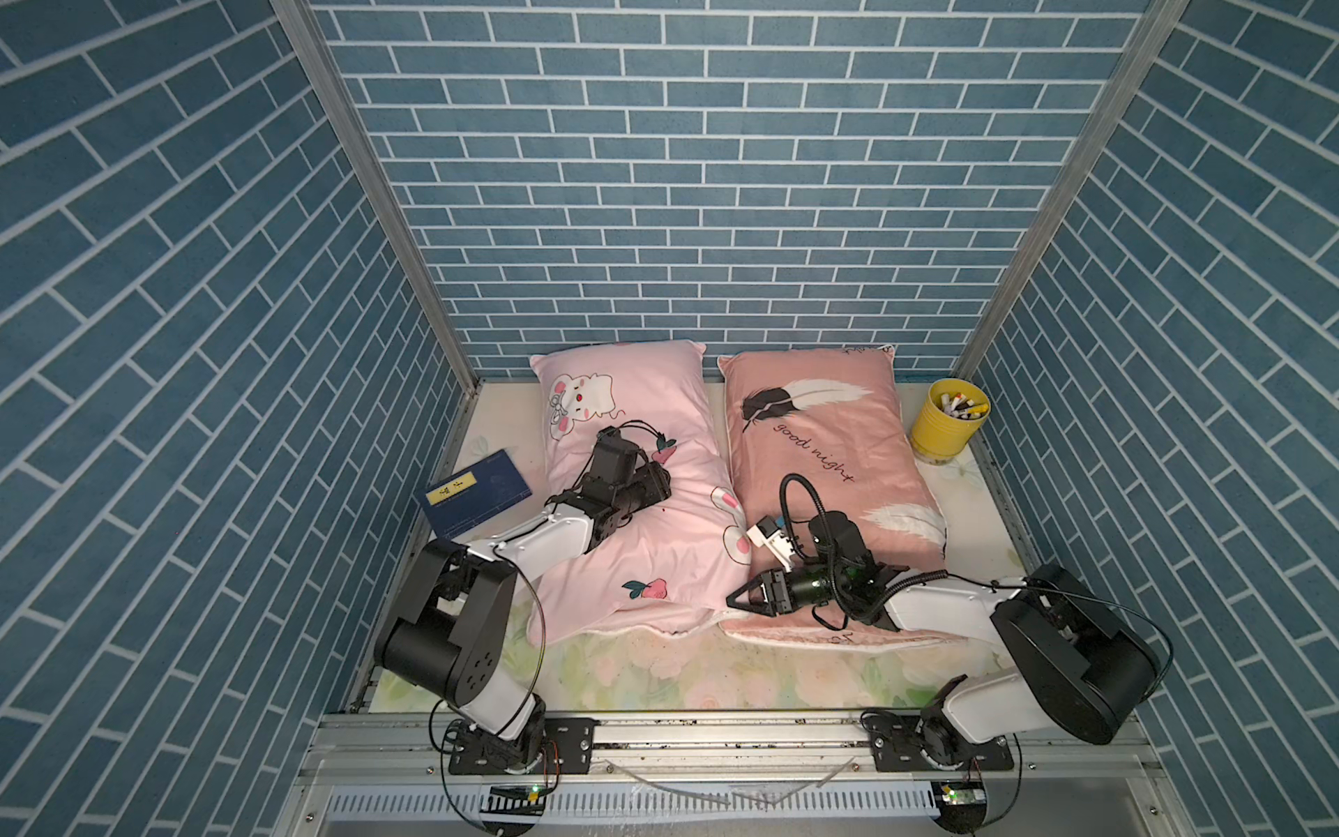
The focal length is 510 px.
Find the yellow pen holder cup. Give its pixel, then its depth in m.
(950, 414), 0.994 m
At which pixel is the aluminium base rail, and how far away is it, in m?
(865, 769), 0.745 m
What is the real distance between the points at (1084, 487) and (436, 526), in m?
1.164
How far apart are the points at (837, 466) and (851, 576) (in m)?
0.295
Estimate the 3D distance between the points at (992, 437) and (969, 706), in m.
0.718
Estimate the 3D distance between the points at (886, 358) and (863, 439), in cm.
26.2
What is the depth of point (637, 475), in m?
0.842
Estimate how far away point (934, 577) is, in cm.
60.0
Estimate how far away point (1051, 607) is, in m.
0.511
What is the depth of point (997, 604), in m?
0.502
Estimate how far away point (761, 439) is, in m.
1.037
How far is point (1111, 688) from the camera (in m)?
0.437
